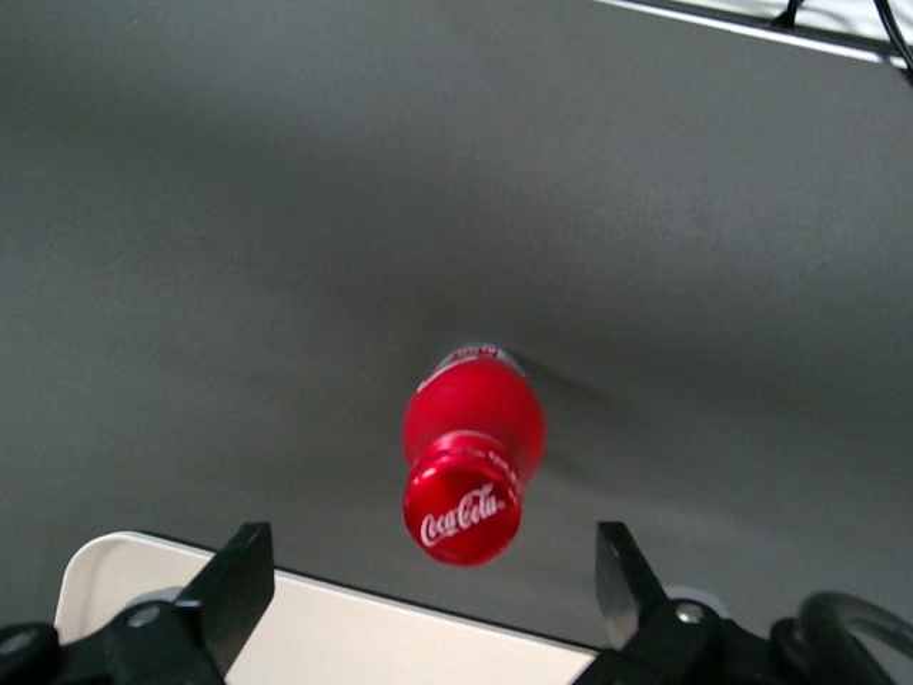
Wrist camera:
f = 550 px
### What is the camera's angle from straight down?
4°

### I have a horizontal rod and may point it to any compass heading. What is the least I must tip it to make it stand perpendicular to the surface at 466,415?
15°

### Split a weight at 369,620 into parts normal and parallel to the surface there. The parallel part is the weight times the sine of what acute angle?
1°

